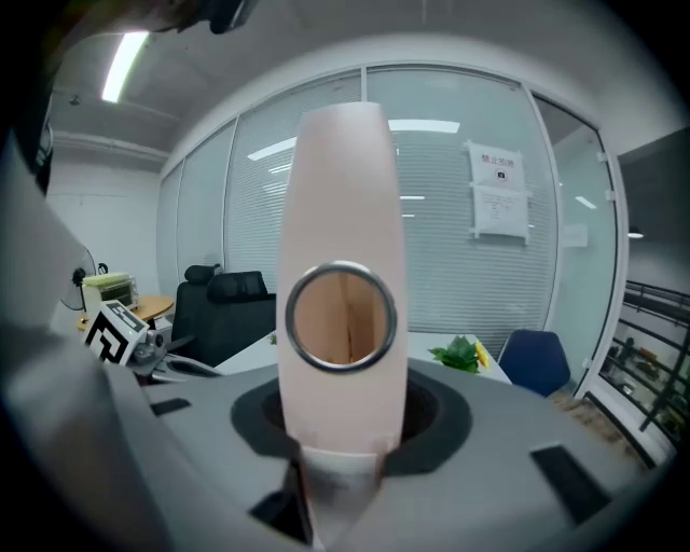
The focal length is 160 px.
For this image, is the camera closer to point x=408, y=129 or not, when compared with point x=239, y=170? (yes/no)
yes

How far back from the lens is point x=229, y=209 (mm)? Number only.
1022

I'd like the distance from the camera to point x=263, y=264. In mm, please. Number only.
987

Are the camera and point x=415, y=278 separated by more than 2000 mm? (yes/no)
no

